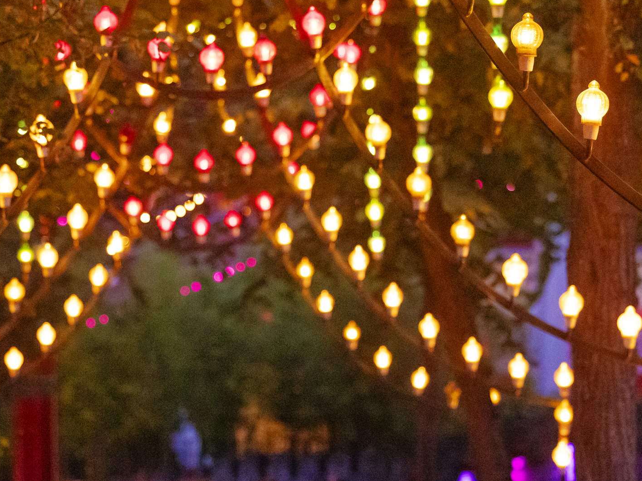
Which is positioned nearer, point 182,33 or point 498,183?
point 182,33

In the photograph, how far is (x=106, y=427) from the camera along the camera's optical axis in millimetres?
50893

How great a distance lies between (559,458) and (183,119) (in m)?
9.81

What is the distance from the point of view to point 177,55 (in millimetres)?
18515

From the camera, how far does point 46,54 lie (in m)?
12.6

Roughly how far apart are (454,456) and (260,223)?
24827 millimetres

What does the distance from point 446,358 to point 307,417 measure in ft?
95.4

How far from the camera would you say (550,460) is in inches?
1484

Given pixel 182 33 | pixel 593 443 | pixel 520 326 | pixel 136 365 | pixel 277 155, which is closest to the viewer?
pixel 593 443

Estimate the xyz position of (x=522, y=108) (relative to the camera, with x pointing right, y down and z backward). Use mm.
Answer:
(2151, -1411, -20163)

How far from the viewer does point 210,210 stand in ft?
85.7

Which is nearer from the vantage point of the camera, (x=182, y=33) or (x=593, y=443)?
(x=593, y=443)

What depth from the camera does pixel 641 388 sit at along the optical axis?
44.1m

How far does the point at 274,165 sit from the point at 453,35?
13.1 feet

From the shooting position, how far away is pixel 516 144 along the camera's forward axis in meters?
20.8

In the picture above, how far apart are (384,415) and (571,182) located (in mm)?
34232

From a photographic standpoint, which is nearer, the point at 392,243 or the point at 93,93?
the point at 93,93

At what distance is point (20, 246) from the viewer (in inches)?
797

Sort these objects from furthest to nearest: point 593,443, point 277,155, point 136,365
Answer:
point 136,365, point 277,155, point 593,443

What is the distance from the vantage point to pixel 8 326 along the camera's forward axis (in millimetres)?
15517

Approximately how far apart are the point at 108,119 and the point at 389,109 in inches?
130

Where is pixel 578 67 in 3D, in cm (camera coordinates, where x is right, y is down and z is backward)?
(206, -139, -1520)

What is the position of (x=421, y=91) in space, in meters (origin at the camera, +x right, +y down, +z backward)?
(0.91, -1.35, -17.03)
